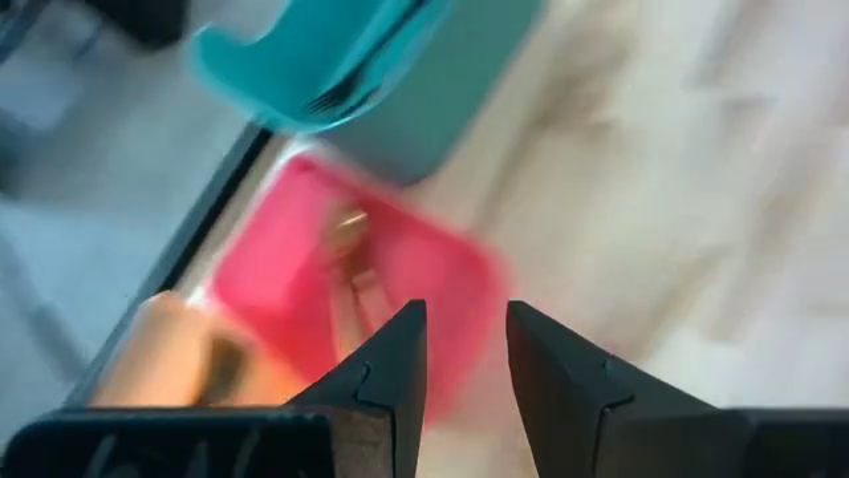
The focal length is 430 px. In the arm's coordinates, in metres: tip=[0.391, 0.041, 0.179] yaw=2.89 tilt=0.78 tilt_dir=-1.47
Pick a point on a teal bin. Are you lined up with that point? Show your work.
Teal bin: at (434, 72)
Going straight down, the gripper lands at: (538, 372)
Offset right in the picture ≈ -0.037 m
Offset up in the picture ≈ 0.169 m
Picture right, in the arm's axes = (cos(yaw), sin(yaw)) = (cos(2.89), sin(2.89)) = (-0.969, 0.249)
Picture up, in the arm's axes = (-sin(yaw), cos(yaw)) = (-0.249, -0.969)
Move = offset right · picture right + offset up · picture up = -0.037 · (-0.969, 0.249) + 0.169 · (-0.249, -0.969) = (-0.006, -0.173) m
Target = tip + move = (0.391, 0.041) + (-0.006, -0.173) = (0.385, -0.132) m
Distance to move = √((-0.006)² + (-0.173)²) = 0.173 m
Lined up (within 0.02 m)? 0.173 ≥ 0.02, so no
